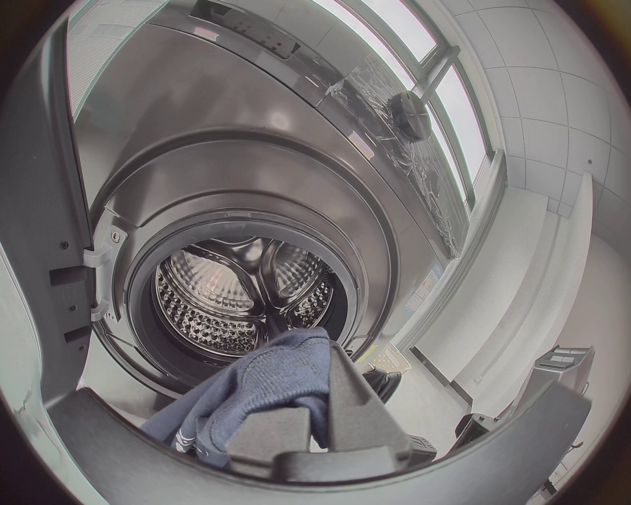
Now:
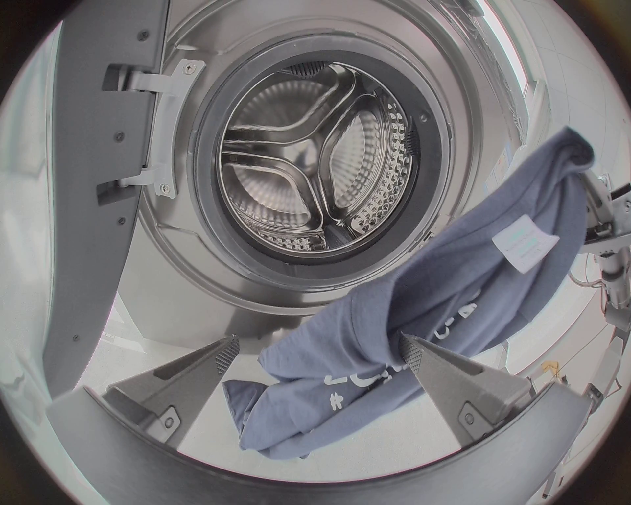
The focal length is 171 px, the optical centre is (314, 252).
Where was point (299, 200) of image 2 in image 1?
[242, 290]
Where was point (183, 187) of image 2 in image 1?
[122, 317]
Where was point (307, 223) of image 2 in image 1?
[250, 309]
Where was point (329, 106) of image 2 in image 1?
hidden
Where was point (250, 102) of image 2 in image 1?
hidden
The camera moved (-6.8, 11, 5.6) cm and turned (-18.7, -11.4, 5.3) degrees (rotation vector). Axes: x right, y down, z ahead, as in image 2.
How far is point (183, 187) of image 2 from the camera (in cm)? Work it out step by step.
In image 1: (122, 317)
Lens distortion: too large to triangulate
Estimated depth ≈ 13.6 cm
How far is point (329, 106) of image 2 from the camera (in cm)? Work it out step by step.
In image 1: hidden, so can't triangulate
Estimated depth ≈ 32.6 cm
